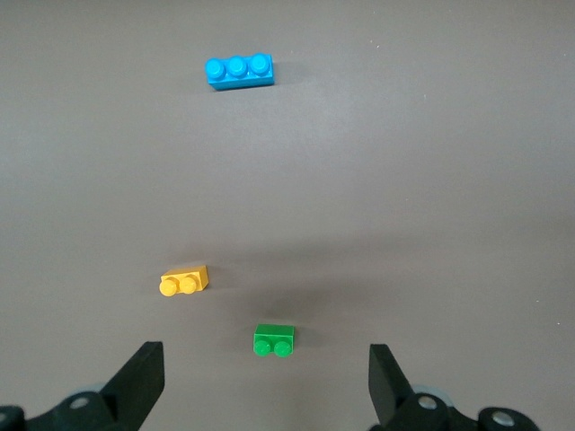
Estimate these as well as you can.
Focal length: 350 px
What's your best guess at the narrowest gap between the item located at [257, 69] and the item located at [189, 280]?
Approx. 27.4 centimeters.

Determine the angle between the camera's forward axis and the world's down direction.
Approx. 8 deg.

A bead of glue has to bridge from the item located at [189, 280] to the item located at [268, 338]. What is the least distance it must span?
Approx. 10.7 centimeters.

